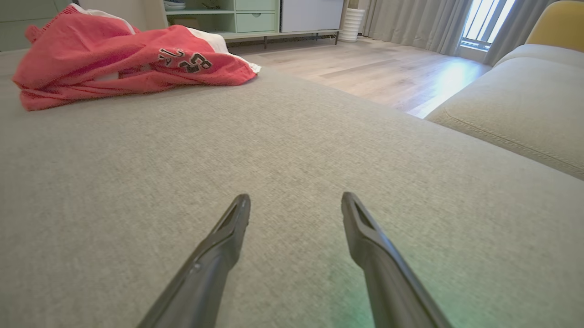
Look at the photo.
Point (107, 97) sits 0.25 metres from the camera.
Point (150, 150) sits 0.17 metres from the camera.
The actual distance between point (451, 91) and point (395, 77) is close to 0.42 metres.
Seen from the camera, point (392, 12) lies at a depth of 3.07 metres.
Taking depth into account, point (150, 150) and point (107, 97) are 0.15 metres apart.
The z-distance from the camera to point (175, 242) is 0.11 metres.
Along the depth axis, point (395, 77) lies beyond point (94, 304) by 1.71 metres.
